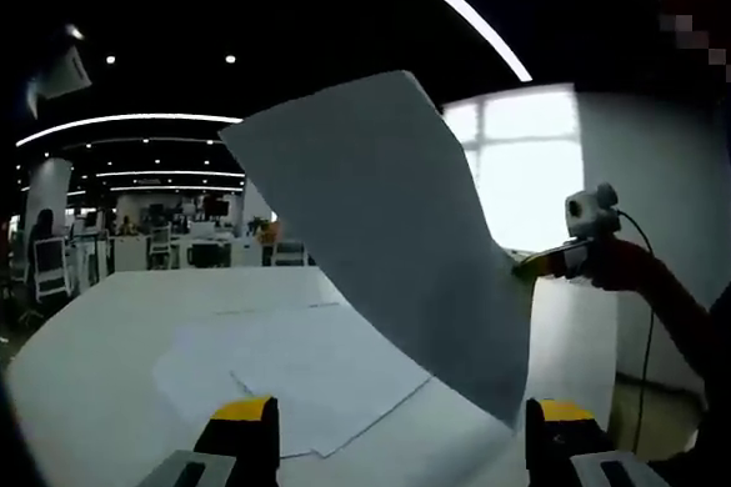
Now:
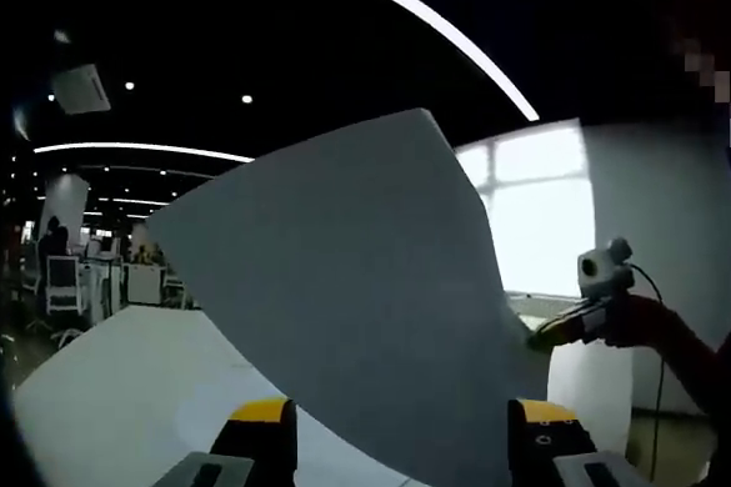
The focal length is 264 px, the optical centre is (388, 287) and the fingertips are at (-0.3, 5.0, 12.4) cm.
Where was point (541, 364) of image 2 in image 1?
[525, 295]
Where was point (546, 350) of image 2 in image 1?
[529, 281]
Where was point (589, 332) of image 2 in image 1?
[571, 268]
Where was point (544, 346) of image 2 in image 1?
[526, 277]
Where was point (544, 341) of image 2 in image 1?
[526, 271]
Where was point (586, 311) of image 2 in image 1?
[568, 247]
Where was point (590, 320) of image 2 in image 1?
[571, 256]
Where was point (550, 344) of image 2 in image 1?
[533, 274]
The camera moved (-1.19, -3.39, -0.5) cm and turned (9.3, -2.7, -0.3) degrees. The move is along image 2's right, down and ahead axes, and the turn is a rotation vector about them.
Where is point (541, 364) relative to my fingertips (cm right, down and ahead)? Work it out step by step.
In image 1: (525, 295)
Lens distortion: too large to triangulate
Estimated depth ≈ 24.1 cm
Right of the camera ≈ 16.5 cm
Down from the camera ≈ 8.2 cm
From the fingertips = (right, down, depth) − fingertips = (16.5, 8.2, 24.1) − (-0.3, 5.0, 12.4) = (16.8, 3.2, 11.7) cm
Between the fingers? no
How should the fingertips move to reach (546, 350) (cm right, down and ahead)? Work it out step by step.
In image 1: (529, 281)
Lens distortion: too large to triangulate
Estimated depth ≈ 26.1 cm
Right of the camera ≈ 18.4 cm
Down from the camera ≈ 7.3 cm
From the fingertips = (right, down, depth) − fingertips = (18.4, 7.3, 26.1) − (-0.3, 5.0, 12.4) = (18.7, 2.3, 13.7) cm
Between the fingers? no
